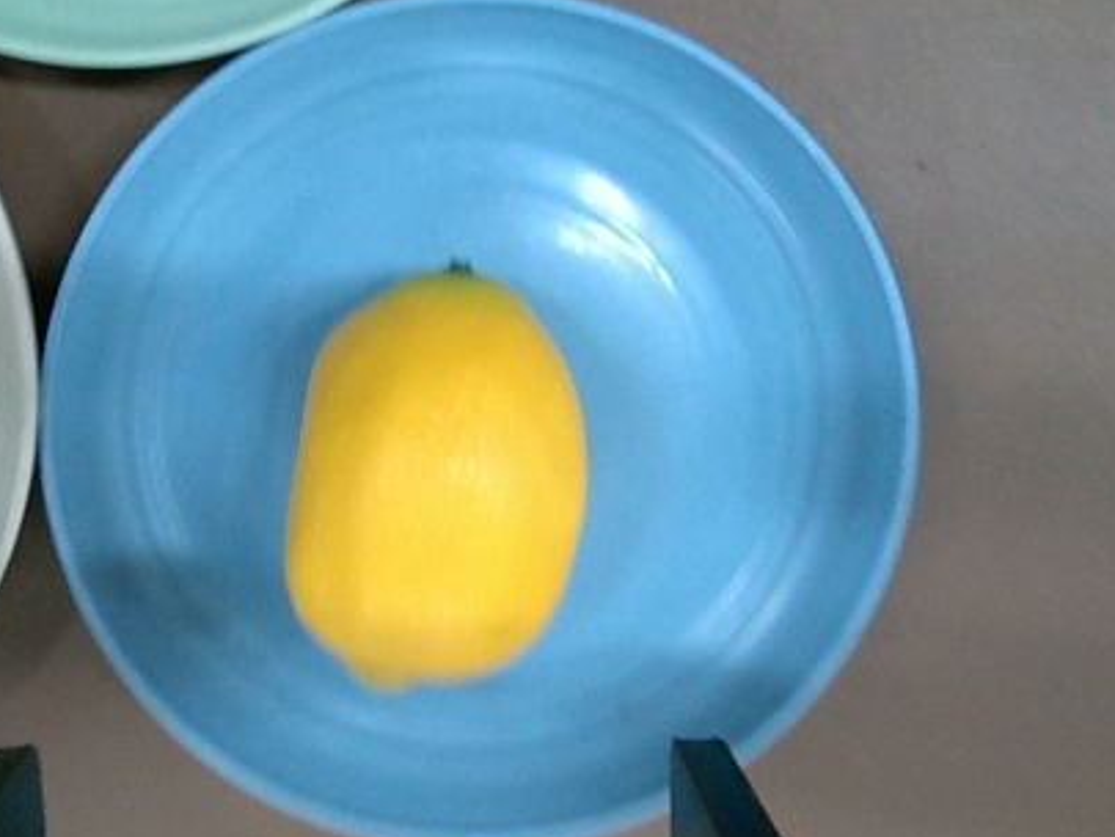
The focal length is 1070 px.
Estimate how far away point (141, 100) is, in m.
0.255
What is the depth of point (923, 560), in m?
0.272
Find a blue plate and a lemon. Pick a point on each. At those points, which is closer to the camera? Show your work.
Blue plate: pixel (750, 260), depth ≈ 24.3 cm
Lemon: pixel (436, 474), depth ≈ 20.2 cm
Depths: 20.2 < 24.3
Closer: lemon
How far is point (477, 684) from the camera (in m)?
0.265
